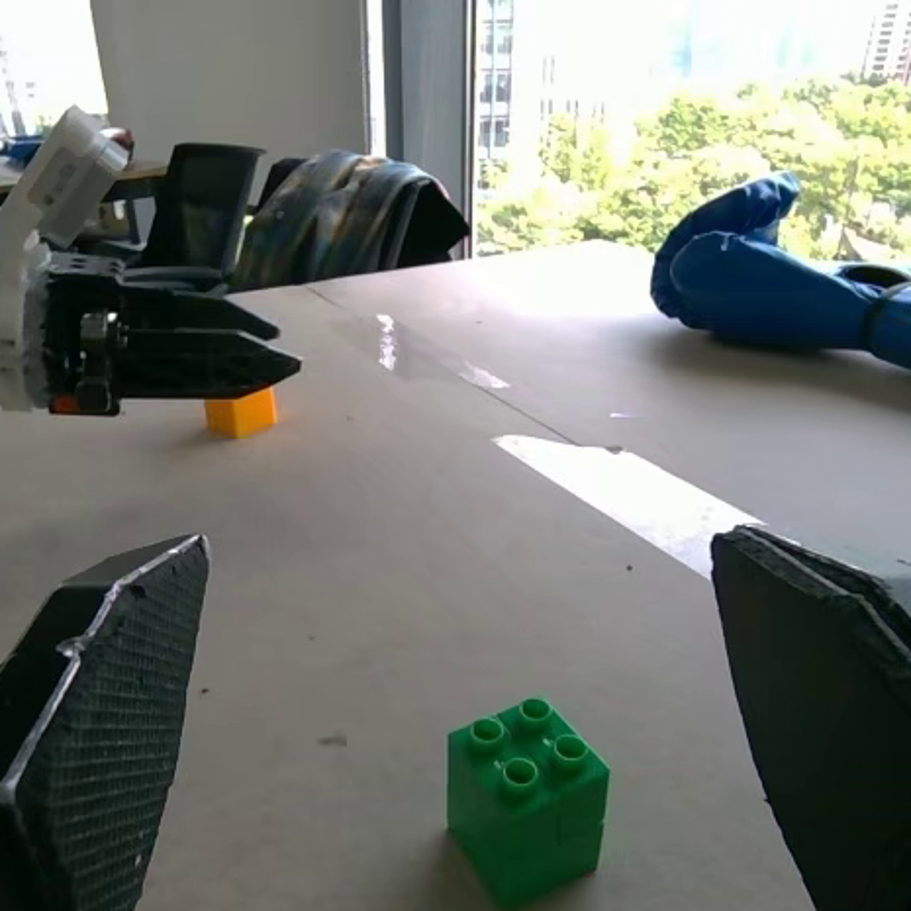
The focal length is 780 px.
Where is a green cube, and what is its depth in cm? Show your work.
Location: (527, 796)
Edge pixels: (487, 718), (570, 882)
Size in the image = √((570 - 487)² + (882 - 718)²) = 184 px
Physical size ≈ 4.8 cm
Distance = focal length × physical size / size in the image = 780 × 4.8 / 184 = 20.3 cm
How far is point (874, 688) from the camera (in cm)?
6.7
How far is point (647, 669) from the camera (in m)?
0.277
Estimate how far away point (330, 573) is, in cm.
33.7
